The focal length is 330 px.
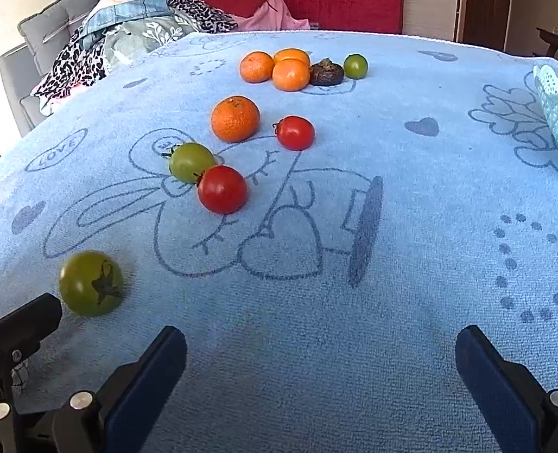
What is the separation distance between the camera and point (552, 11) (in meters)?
2.116

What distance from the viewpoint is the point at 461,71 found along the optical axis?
36.7cm

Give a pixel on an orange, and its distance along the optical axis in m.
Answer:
(235, 118), 0.245 m

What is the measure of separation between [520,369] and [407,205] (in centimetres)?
13.3

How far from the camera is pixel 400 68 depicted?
0.374 m

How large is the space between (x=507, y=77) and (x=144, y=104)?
47.3cm

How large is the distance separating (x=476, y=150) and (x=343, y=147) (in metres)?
0.109

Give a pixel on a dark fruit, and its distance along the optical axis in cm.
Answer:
[327,74], 32.6 cm

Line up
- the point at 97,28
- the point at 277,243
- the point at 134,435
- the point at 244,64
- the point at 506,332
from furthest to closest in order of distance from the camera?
the point at 97,28 > the point at 244,64 > the point at 277,243 > the point at 506,332 > the point at 134,435

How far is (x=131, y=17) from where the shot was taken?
3.444 feet

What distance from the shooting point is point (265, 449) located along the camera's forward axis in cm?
10.1

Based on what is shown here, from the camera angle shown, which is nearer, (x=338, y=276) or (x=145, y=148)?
(x=338, y=276)

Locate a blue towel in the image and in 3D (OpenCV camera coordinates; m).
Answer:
[403, 315], at (0.055, 0.040, 0.137)

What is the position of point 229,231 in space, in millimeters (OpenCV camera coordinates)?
(-28, 3, 188)

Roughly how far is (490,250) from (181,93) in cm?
34.7

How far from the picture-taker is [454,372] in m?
0.113

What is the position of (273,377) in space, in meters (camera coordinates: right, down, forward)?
(-0.003, 0.060, 0.124)

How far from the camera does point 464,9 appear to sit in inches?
98.56

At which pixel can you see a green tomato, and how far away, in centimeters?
(92, 282), 13.8 centimeters

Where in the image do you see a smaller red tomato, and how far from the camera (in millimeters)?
(295, 132), 233 millimeters

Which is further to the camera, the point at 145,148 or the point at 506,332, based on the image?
the point at 145,148

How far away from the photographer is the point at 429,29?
272.7 cm
